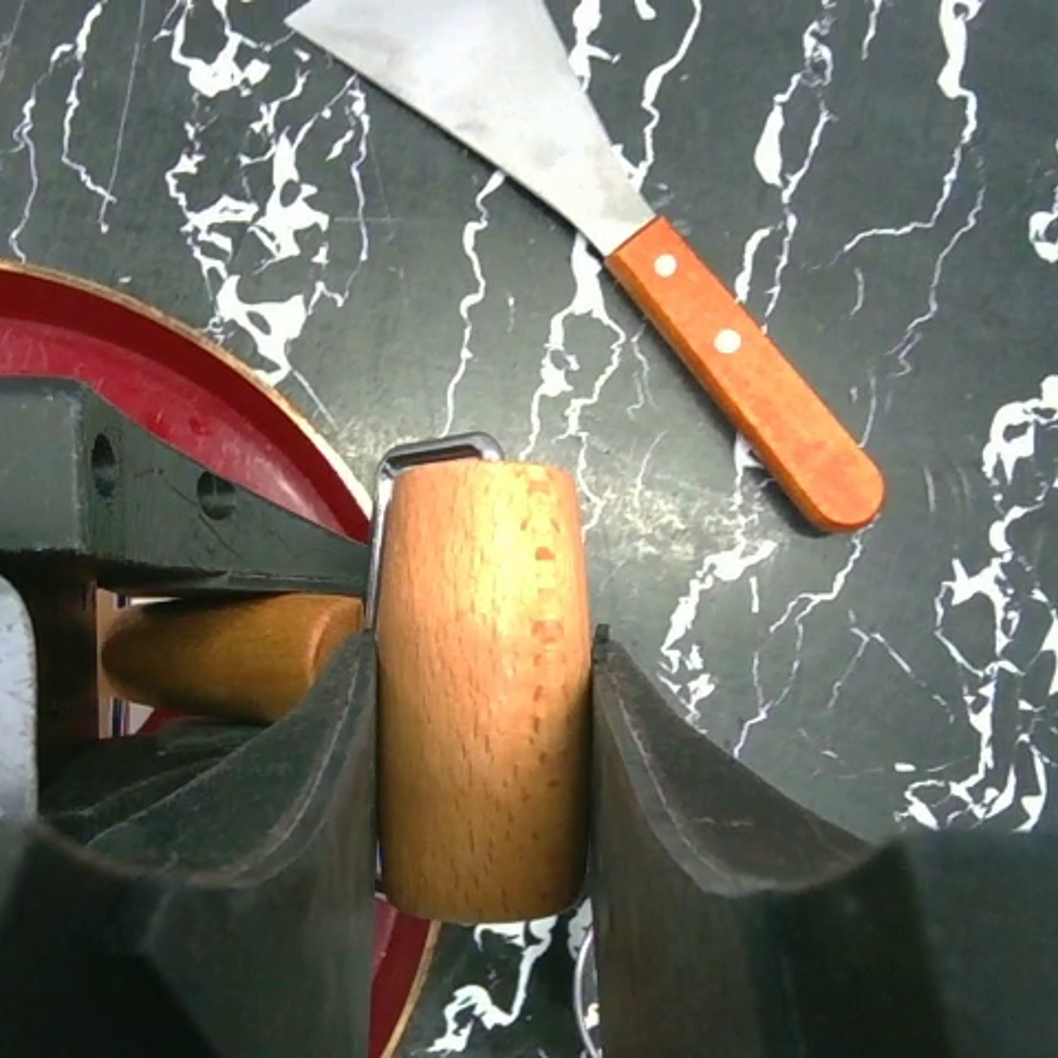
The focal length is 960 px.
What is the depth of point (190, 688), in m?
0.166
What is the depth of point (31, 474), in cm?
11.6
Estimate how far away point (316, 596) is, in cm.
16.4
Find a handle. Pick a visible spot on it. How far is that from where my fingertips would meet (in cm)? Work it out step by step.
Where the fingertips would meet: pixel (453, 652), depth ≈ 14.9 cm
Handle: pixel (816, 461), depth ≈ 29.4 cm
Ahead = object depth - fingertip depth = 29.4 - 14.9 = 14.5 cm
Right of the fingertips ≈ 10.4 cm
Down from the fingertips ≈ -4.1 cm
Straight-line distance = √(ahead² + right² + down²) = √(14.5² + 10.4² + (-4.1)²) = 18.3 cm
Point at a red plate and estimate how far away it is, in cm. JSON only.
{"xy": [25, 320], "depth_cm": 28.5}
